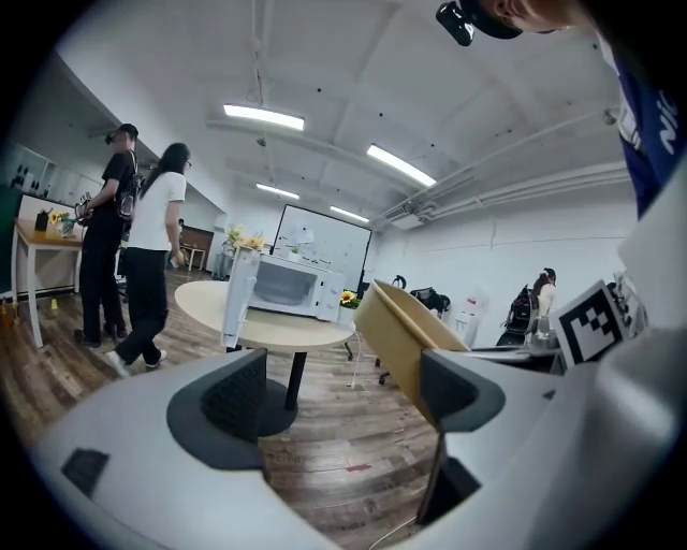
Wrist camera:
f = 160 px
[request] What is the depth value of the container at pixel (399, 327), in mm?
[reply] Around 118 mm
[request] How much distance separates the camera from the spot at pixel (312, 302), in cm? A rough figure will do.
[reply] Around 78 cm
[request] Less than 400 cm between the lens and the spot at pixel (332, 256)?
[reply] Yes
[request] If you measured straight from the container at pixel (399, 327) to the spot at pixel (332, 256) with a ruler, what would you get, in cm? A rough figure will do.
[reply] Around 194 cm
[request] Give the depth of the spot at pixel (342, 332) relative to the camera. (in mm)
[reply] Around 711 mm
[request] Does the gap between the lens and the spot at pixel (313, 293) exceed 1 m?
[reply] No
